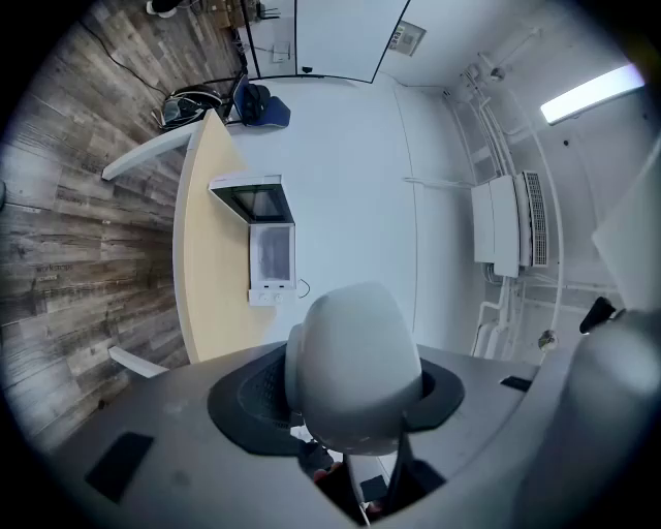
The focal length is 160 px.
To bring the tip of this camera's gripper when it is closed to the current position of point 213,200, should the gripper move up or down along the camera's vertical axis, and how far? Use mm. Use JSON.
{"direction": "up", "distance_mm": 248}

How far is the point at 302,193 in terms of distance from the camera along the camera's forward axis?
4.056 ft

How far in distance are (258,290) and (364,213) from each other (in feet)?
3.446

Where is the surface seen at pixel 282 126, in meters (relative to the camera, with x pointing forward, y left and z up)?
(1.143, 0.470, 1.283)

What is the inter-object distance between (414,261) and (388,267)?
0.287 metres

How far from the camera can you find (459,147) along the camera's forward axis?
4.653ft

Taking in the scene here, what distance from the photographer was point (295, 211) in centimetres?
123.9

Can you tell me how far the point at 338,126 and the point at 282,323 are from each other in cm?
193.3

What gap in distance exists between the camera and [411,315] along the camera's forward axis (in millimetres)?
1443

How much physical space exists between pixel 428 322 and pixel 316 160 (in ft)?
6.461

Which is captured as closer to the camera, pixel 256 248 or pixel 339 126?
pixel 256 248

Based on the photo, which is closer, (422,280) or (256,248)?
(256,248)

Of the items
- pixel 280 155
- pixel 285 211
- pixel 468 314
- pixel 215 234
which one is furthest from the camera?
pixel 468 314

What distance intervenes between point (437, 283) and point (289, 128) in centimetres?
214.5

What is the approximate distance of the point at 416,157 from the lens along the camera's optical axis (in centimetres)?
135.1

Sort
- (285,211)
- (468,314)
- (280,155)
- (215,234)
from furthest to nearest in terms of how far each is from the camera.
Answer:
1. (468,314)
2. (280,155)
3. (285,211)
4. (215,234)

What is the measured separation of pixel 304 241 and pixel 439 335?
5.954ft

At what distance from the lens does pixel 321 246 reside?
128.5 centimetres

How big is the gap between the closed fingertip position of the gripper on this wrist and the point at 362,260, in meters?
1.254

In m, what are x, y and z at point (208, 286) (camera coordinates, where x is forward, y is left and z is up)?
(0.384, 0.365, -0.068)

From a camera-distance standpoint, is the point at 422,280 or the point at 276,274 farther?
the point at 422,280

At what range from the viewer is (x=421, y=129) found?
1344 mm

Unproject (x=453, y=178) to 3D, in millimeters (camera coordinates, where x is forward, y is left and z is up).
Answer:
(1425, -1423, 1004)

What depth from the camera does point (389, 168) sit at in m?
1.321

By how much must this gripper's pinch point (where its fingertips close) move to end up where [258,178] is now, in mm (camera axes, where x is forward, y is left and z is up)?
(267, 213, 290)

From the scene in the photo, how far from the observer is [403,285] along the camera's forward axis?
1.408m

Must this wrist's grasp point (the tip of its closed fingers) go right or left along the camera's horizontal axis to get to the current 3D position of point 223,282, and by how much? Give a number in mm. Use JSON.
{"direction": "left", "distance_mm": 389}
